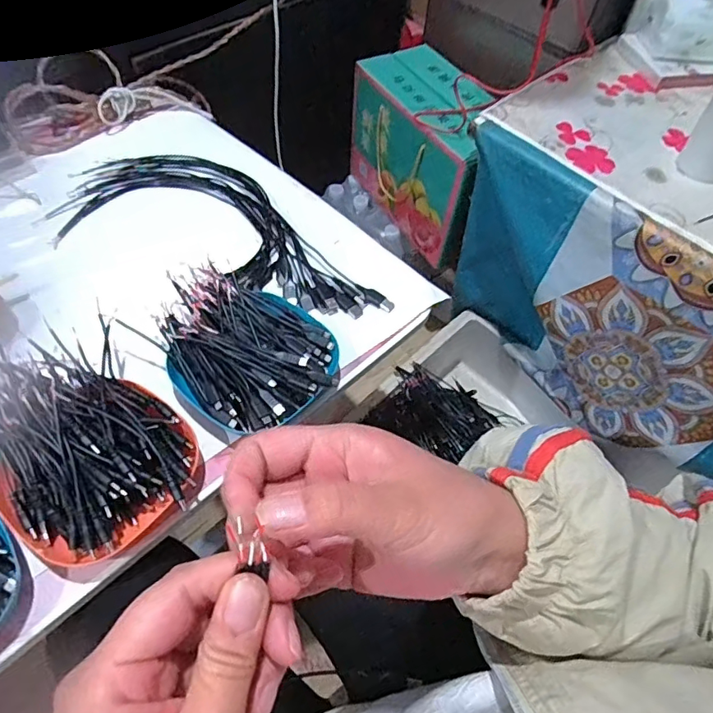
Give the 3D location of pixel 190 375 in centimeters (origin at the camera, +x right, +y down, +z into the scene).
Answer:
(-14.8, 1.7, 46.1)

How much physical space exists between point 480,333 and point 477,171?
13.02 inches

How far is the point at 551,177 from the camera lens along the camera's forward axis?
685 mm

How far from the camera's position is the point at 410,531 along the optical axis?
20.5 cm

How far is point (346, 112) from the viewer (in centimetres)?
104.8

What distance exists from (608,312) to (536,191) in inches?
7.90

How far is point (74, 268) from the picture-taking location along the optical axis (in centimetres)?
56.6

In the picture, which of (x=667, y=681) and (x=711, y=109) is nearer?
(x=667, y=681)

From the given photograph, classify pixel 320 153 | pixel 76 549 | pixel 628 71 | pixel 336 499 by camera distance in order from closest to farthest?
pixel 336 499 → pixel 76 549 → pixel 628 71 → pixel 320 153

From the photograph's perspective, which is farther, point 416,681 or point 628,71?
point 628,71

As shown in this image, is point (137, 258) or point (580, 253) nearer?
point (137, 258)

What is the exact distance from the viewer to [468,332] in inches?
40.78

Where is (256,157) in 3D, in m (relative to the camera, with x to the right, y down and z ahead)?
(-0.133, -0.266, 0.690)

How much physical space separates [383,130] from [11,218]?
62.0cm

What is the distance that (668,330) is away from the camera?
69.1 centimetres

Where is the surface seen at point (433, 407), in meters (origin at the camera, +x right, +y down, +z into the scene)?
(0.124, 0.083, 0.835)

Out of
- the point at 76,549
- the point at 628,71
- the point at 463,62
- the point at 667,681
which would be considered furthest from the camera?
the point at 463,62

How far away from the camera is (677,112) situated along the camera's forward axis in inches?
30.32

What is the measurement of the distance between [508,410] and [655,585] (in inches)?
31.86

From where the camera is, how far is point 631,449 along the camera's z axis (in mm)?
836

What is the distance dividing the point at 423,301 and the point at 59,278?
0.393 m

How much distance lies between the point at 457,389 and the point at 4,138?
780mm

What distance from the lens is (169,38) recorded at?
788 mm
